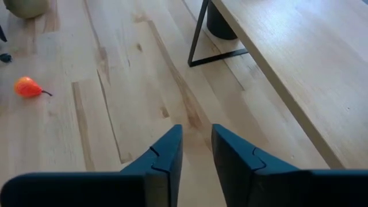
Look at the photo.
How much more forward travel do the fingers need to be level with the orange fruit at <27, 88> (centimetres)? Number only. 16.4
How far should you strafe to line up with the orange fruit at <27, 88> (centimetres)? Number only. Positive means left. +23.7
